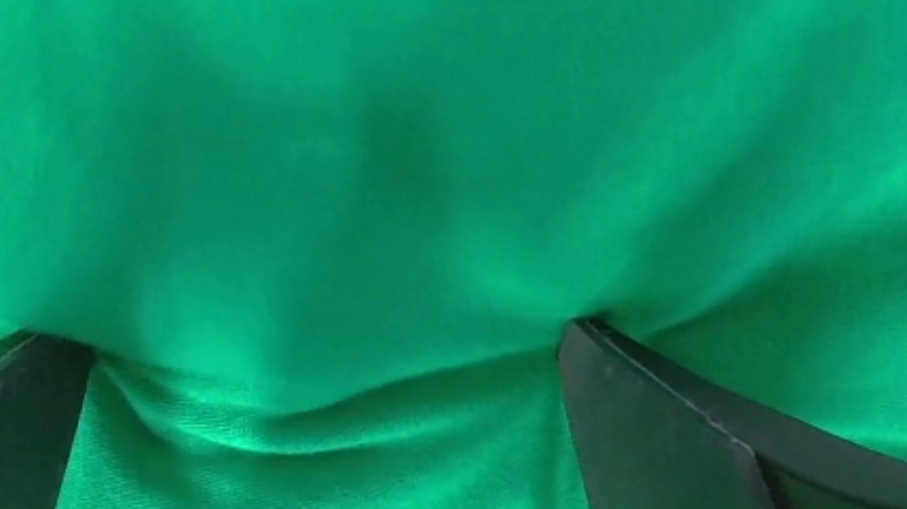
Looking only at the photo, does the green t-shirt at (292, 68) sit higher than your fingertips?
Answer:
Yes.
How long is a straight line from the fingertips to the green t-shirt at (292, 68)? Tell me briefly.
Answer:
That's about 5.2 cm.
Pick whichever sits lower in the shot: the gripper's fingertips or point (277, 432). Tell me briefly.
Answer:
Point (277, 432) is lower in the shot.
